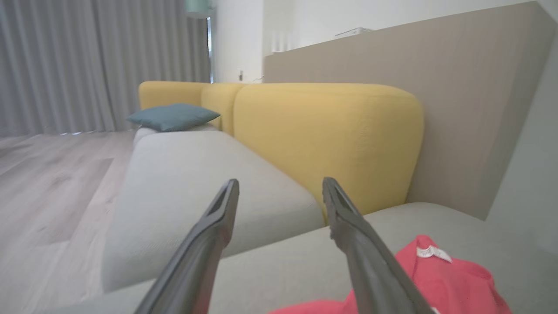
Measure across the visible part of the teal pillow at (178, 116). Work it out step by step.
Real span: about 52.4 cm
Edge pixels: (137, 124), (213, 111)
Span in the image = sqrt((213 - 137)^2 + (124 - 111)^2) = 77 px
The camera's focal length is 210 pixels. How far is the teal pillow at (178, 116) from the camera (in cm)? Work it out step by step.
Depth = focal length * real span / span in the image = 210 * 52.4 / 77 = 142.9 cm
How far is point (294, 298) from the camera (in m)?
0.288
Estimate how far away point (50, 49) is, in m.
2.338
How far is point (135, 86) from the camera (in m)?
2.883
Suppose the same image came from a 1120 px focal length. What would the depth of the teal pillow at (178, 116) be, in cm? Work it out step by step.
Depth = focal length * real span / span in the image = 1120 * 52.4 / 77 = 762.2 cm
